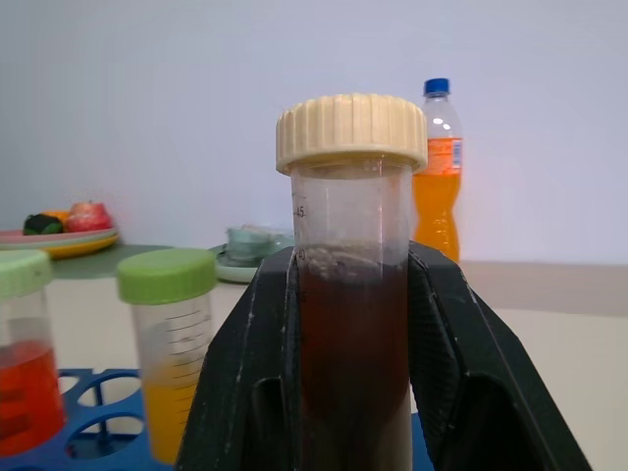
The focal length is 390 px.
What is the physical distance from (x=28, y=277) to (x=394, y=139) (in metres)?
0.147

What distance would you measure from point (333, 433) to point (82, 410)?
14.5 centimetres

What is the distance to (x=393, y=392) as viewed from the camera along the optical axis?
8.2cm

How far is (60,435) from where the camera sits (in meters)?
0.157

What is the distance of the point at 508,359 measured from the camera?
2.37 inches

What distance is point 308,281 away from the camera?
83mm

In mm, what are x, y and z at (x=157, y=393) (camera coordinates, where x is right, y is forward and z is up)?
(-57, 143, -59)

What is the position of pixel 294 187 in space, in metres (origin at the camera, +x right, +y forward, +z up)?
(-0.003, 0.085, 0.010)

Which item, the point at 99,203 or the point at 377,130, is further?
the point at 99,203

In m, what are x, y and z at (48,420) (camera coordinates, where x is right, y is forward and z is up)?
(-0.107, 0.156, -0.076)

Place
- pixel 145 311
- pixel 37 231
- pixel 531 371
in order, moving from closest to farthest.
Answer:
pixel 531 371 < pixel 145 311 < pixel 37 231

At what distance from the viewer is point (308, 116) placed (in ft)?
0.248

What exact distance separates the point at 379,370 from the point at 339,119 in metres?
0.051

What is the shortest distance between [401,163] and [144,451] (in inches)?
5.75

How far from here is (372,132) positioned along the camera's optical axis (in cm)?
7.3

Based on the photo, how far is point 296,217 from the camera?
8.6cm

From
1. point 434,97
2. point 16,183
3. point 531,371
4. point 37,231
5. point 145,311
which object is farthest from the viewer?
point 16,183

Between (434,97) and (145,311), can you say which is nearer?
(145,311)

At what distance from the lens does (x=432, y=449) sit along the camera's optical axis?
6.8cm

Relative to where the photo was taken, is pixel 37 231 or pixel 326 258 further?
pixel 37 231

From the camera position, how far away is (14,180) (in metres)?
0.841

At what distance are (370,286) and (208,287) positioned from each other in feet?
0.257

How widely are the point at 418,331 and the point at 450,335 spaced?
0.014 m
